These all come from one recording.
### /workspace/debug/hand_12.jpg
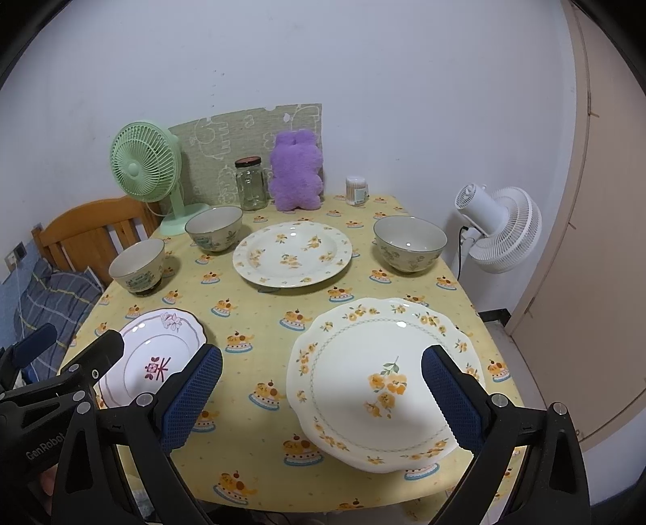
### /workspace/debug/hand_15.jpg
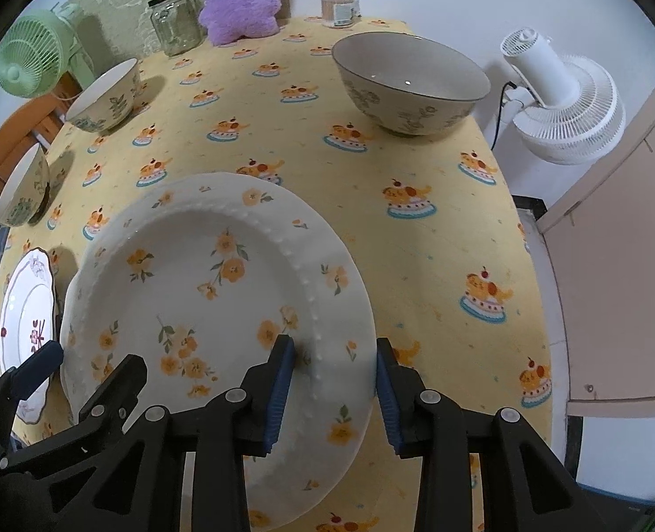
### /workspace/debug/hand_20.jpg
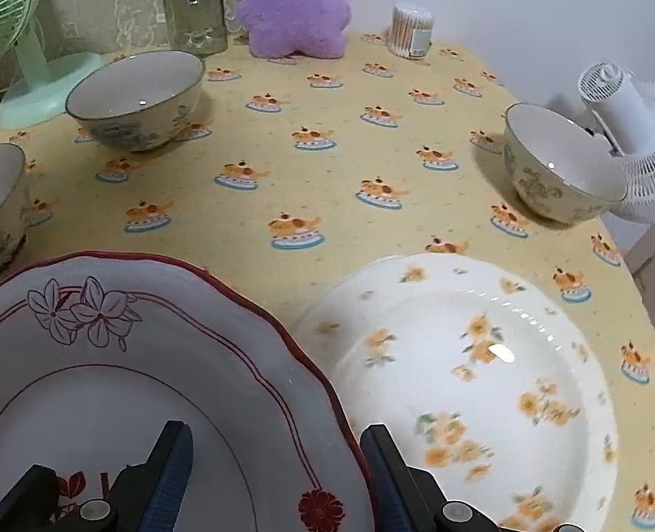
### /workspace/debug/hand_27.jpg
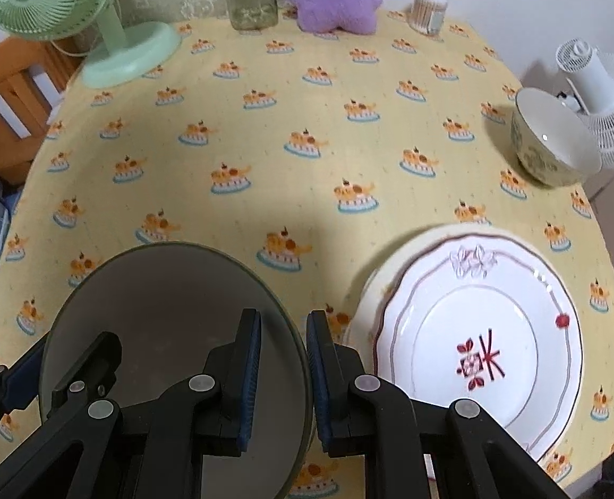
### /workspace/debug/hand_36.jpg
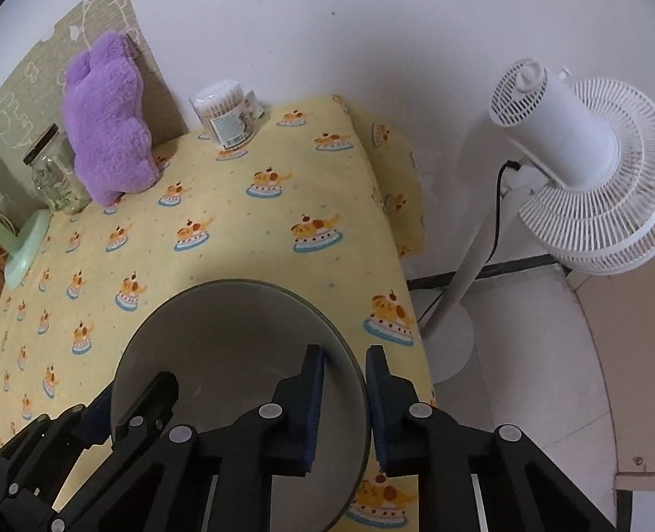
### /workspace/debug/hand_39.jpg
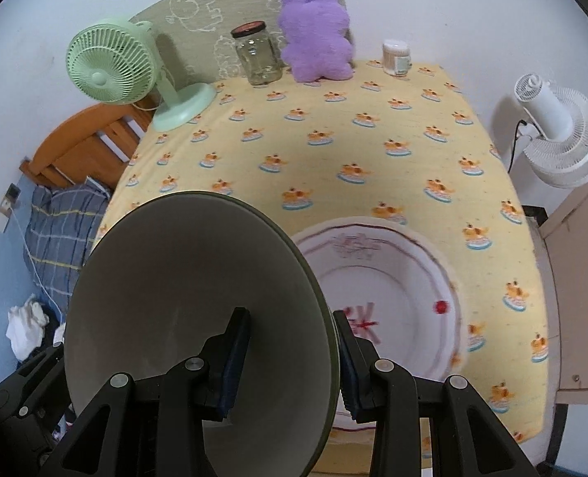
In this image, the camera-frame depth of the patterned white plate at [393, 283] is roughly 21.9 cm.
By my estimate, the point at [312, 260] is 23.0 cm from the camera.
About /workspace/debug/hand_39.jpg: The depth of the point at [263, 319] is 10.1 cm.
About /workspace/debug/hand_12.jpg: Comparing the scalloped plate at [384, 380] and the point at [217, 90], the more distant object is the point at [217, 90].
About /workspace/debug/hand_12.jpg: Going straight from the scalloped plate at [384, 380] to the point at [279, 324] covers 15.7 cm.
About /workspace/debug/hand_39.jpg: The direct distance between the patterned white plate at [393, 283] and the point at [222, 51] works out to 60.6 cm.
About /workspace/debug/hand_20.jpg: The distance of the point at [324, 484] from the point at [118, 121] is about 28.8 cm.
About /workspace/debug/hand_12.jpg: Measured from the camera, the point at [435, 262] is 43.5 cm away.
